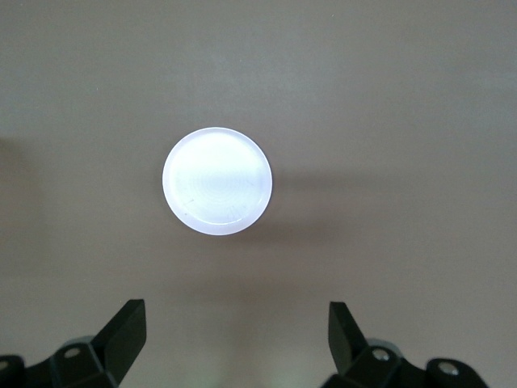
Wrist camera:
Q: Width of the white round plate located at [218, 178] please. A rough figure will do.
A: 18 cm
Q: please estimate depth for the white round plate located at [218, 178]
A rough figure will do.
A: 54 cm
